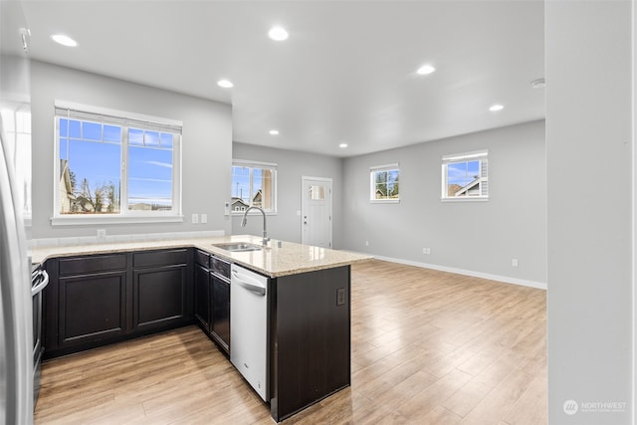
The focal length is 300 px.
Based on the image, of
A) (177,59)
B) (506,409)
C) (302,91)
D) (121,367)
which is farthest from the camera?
(302,91)

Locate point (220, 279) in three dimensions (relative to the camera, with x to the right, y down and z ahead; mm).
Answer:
(-848, 577, 2559)

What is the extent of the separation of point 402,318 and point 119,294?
9.74 feet

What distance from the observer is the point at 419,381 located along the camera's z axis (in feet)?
7.27

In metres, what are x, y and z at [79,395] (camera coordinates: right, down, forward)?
(-1.65, 1.26, 2.04)

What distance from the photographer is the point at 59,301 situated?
2.50 meters

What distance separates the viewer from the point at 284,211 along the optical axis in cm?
724

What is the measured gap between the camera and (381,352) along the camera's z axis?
2.67 metres

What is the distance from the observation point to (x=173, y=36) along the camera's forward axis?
247 centimetres

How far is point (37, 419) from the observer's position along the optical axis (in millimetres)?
1787

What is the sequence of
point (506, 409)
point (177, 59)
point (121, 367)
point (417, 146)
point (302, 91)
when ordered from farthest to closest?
point (417, 146) > point (302, 91) > point (177, 59) > point (121, 367) > point (506, 409)

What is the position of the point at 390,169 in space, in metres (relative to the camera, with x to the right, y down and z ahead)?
(1.75, -1.04, 7.20)

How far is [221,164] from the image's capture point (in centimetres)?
393

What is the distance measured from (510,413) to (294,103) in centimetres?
388

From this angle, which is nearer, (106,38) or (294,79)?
(106,38)

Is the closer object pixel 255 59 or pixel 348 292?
pixel 348 292

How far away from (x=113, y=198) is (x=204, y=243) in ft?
3.87

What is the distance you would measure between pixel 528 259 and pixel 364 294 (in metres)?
2.87

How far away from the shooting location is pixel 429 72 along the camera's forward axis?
3125 mm

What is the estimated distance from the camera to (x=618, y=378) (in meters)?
0.58

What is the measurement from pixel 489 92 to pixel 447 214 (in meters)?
2.87

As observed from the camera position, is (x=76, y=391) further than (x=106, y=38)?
No

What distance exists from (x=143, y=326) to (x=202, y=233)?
1244 mm
